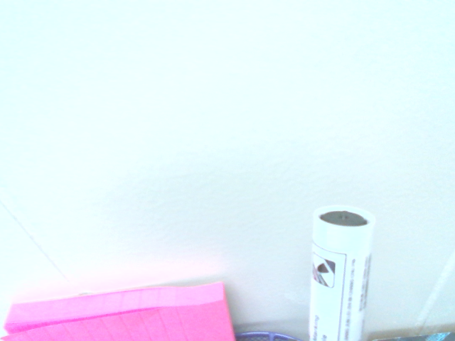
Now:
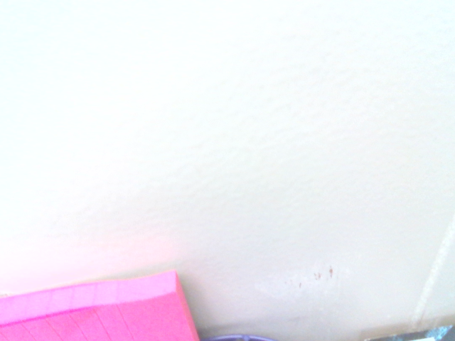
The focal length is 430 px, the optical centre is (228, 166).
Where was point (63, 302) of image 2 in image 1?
[133, 302]
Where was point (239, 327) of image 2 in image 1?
[267, 325]
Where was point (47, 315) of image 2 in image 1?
[120, 312]
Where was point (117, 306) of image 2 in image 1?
[176, 308]
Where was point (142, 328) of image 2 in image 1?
[193, 325]
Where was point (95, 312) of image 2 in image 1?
[158, 312]
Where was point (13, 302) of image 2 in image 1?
[92, 300]
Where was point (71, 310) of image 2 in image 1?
[139, 309]
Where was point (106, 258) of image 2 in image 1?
[169, 270]
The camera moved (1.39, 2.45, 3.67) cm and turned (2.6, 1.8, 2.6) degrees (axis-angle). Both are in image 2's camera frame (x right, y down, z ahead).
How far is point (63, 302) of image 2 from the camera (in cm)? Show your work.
In image 1: (133, 302)
Lens distortion: small
Corrected for the turn = (133, 302) rotated by (-2.6, -1.8, -2.6) degrees = (124, 329)
Disparity in x = 124 − 63 = 61 px
Pixels from centre = 124 − 228 = -104 px
Depth = (focal length × move right − pixels from centre × move ahead) ÷ disparity = (430 × 1.39 − (-104) × 3.67) ÷ 61 = (597.7 − (-381.68)) ÷ 61 = 979.38 ÷ 61 = 16.1 cm
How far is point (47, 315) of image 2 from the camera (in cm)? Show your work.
In image 1: (120, 312)
Lens distortion: small
Corrected for the turn = (120, 312) rotated by (-2.6, -1.8, -2.6) degrees = (111, 341)
Disparity in x = 111 − 47 = 64 px
Pixels from centre = 111 − 228 = -117 px
Depth = (focal length × move right − pixels from centre × move ahead) ÷ disparity = (430 × 1.39 − (-117) × 3.67) ÷ 64 = (597.7 − (-429.39)) ÷ 64 = 1027.09 ÷ 64 = 16.0 cm
